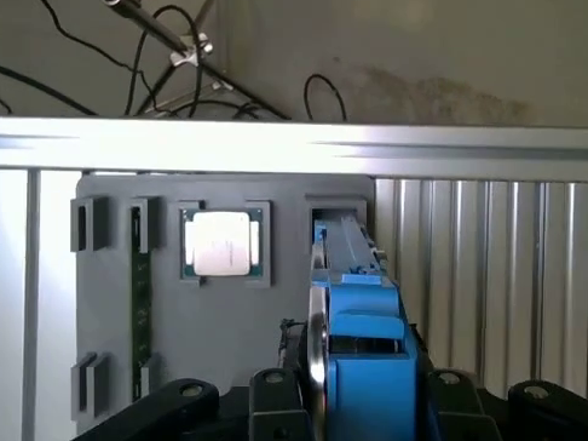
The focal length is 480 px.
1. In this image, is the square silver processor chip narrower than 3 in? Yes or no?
yes
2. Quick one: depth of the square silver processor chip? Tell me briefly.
About 12.4 in from the camera.
